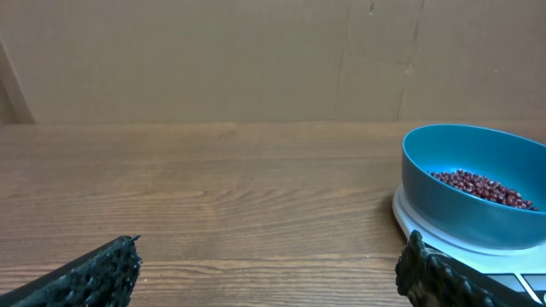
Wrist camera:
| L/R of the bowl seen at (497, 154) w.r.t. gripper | Right |
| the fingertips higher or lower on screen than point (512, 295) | Higher |
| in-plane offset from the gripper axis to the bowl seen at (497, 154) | Right: 0.274 metres / down: 0.076 metres |
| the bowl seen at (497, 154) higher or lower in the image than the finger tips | Higher |
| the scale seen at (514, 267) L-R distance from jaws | Right: 0.232 metres |
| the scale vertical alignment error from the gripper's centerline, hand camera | Down: 0.142 metres |
